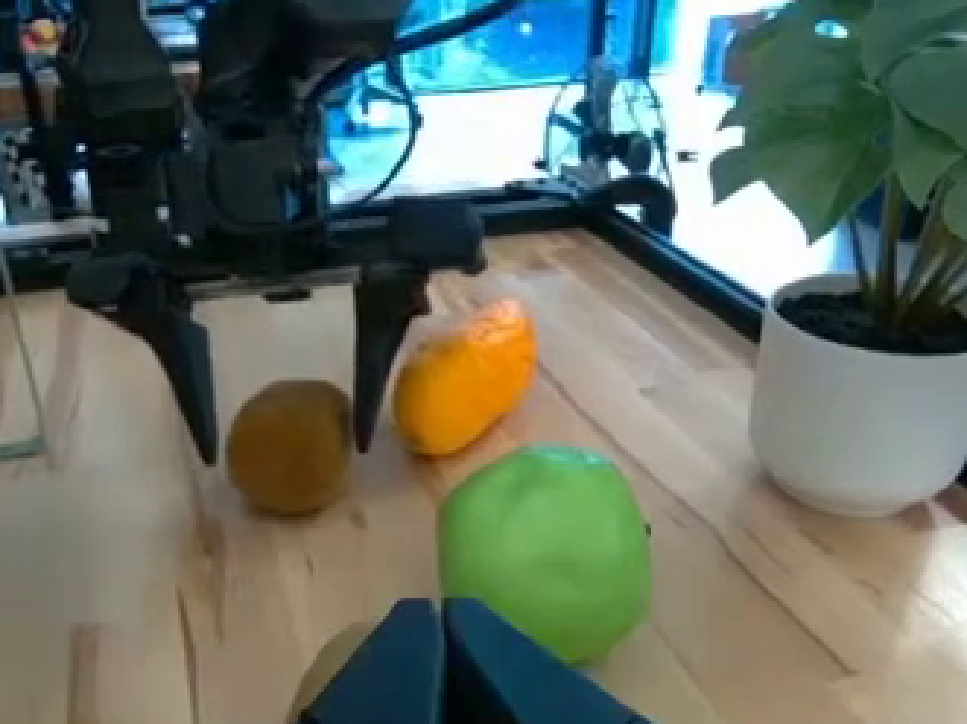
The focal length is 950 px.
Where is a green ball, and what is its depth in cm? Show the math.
Pixel: (541, 538)
Edge pixels: (439, 554), (650, 554)
Apparent span = 650 − 439 = 211 px
Actual span ≈ 7.1 cm
Depth = focal length × actual span ÷ apparent span = 950 × 7.1 ÷ 211 = 32.0 cm
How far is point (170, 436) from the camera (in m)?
0.513
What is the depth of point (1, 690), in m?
0.349
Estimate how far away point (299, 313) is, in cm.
65.4
